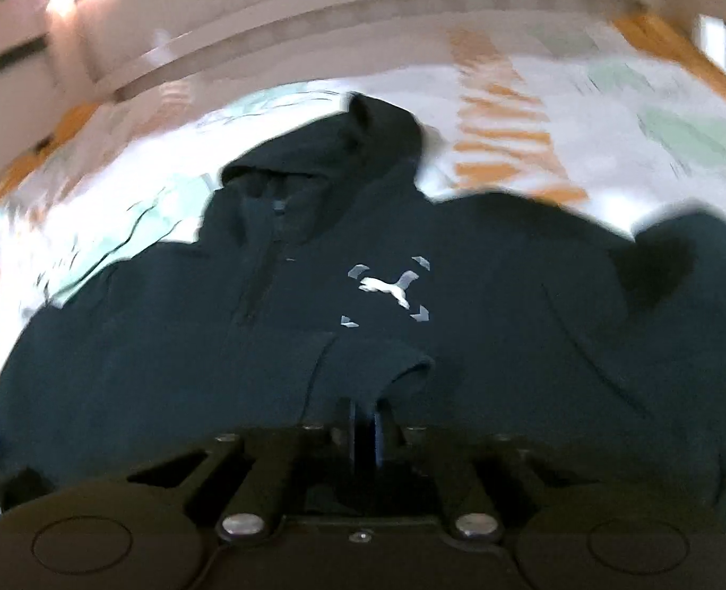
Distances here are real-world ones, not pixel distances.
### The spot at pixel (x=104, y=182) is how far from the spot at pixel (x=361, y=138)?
Around 579 mm

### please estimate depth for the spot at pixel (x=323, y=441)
Around 92 mm

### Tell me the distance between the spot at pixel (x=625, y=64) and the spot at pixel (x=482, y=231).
Around 595 mm

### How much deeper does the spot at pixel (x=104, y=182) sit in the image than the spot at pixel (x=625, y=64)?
Around 134 mm

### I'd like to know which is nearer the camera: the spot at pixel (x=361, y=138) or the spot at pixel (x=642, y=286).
The spot at pixel (x=642, y=286)

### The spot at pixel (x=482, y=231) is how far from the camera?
Around 217 mm

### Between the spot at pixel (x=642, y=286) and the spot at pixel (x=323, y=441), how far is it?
Around 161 mm

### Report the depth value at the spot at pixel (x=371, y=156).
Around 295 mm

